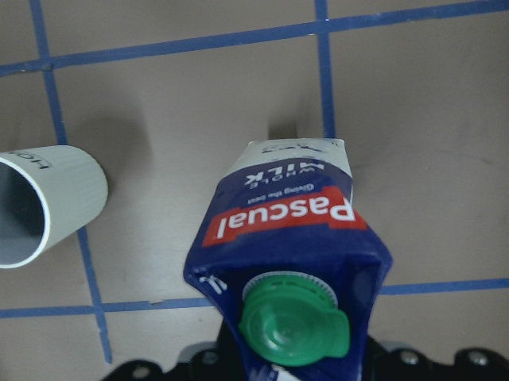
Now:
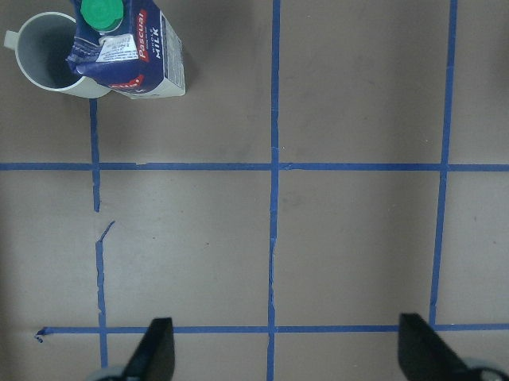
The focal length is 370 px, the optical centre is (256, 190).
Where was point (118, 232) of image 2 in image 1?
out of view
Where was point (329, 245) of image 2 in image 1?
out of view
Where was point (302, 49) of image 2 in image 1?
[371, 121]
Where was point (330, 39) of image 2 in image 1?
[415, 100]
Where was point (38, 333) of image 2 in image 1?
out of view
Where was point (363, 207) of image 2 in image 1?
[480, 337]
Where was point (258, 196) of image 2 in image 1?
hidden
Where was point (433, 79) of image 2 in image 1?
out of view
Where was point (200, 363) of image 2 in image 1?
out of view
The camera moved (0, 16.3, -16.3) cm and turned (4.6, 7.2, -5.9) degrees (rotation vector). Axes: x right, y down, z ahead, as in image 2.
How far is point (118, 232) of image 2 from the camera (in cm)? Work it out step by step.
Match in image 1: out of view, so can't triangulate
Depth by eye ≈ 51.9 cm
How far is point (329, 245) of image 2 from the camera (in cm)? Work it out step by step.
Match in image 1: out of view, so can't triangulate
Depth by eye ≈ 52.9 cm
